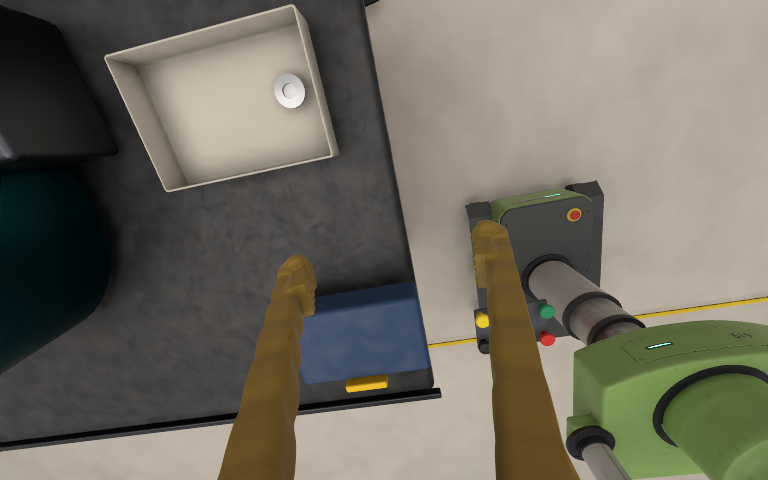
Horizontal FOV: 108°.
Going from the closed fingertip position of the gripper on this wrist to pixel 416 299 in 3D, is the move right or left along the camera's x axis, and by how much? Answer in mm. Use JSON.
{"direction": "right", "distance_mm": 45}

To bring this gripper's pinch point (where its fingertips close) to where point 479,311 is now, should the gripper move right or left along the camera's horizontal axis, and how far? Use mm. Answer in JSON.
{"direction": "right", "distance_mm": 170}

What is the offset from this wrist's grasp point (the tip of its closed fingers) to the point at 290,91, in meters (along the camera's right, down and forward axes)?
(-0.139, -0.223, 0.234)

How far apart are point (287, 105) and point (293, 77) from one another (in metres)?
0.04

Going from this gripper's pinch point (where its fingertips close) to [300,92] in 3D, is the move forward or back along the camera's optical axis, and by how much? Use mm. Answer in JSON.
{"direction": "forward", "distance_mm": 229}

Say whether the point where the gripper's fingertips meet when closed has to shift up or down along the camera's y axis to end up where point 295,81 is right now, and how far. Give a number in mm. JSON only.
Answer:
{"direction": "up", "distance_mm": 233}

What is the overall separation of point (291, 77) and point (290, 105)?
0.118 feet

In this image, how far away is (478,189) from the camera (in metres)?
1.22

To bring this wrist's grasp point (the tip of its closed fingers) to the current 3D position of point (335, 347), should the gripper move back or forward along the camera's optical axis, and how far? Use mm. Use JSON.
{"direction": "forward", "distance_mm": 285}

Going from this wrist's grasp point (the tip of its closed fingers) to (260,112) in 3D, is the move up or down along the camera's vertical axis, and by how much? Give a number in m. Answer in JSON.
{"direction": "up", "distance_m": 0.201}

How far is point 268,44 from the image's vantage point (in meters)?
0.39

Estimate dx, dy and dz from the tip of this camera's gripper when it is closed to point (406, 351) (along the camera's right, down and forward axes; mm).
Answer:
(32, 170, 283)

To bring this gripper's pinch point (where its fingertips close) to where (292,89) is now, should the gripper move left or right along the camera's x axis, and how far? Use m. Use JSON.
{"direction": "left", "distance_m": 0.136}

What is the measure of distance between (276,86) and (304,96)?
41 millimetres

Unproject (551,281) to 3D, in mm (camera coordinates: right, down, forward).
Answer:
(561, 139, 947)

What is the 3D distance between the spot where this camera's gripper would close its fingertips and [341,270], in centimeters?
35.0

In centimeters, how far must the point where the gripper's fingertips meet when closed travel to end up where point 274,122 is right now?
35.9

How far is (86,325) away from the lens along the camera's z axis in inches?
22.54

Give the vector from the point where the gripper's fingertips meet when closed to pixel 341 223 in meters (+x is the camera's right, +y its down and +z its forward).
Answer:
(-0.077, -0.038, 0.307)

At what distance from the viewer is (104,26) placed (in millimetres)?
394
